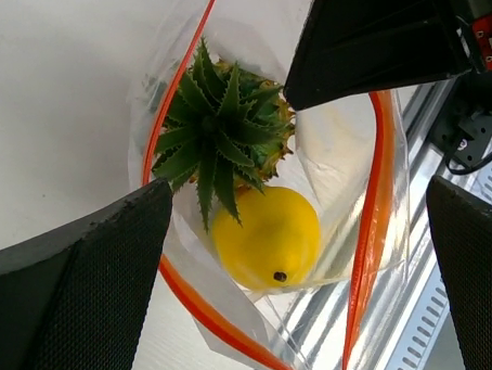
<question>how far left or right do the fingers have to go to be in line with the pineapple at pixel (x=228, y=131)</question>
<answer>With respect to the gripper tips, the lateral displacement of the pineapple at pixel (x=228, y=131) is 4.3 cm to the left.</answer>
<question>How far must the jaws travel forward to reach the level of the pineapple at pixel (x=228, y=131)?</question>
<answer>The forward offset of the pineapple at pixel (x=228, y=131) from the gripper's fingertips along the gripper's pointing direction is 8.4 cm.</answer>
